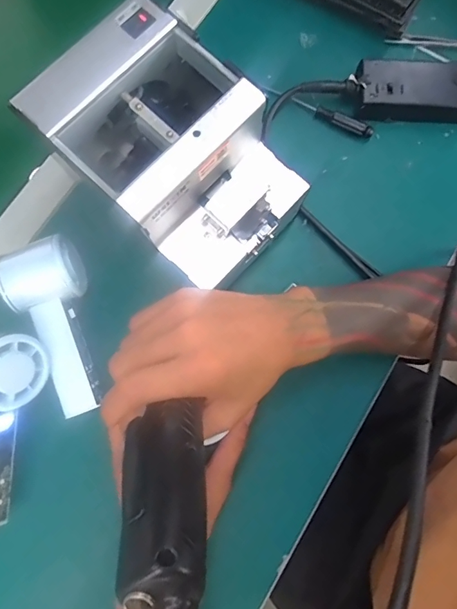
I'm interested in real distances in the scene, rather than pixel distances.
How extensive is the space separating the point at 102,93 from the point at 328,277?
24.6 cm

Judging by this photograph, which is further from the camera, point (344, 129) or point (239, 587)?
point (344, 129)

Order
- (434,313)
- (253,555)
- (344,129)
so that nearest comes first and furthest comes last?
(434,313) < (253,555) < (344,129)

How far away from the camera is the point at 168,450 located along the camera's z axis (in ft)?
0.763

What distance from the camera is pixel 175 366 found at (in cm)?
25.5

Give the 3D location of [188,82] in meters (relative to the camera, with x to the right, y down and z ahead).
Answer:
(-0.032, -0.177, 0.329)

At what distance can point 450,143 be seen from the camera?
0.424 m

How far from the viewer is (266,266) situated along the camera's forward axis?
0.411 meters

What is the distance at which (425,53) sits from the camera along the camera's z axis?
0.431 m

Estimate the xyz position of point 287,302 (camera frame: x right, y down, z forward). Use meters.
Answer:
(0.043, -0.002, 0.313)

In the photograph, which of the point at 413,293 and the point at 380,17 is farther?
the point at 380,17

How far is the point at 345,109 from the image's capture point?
1.359 feet

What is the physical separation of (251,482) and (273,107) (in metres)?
0.357

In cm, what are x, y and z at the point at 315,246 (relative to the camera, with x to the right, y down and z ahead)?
(8.4, -5.6, 40.8)

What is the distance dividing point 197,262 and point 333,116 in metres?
0.219

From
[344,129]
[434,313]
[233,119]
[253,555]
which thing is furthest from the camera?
[344,129]

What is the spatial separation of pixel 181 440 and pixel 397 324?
0.184m

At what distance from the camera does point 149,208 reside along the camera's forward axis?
10.79 inches

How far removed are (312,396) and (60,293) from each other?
24.0 cm

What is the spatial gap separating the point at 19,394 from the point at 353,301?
27.0 cm

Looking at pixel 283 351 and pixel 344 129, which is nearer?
pixel 283 351

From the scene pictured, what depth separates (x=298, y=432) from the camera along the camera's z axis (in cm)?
40.3

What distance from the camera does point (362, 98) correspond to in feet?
1.323
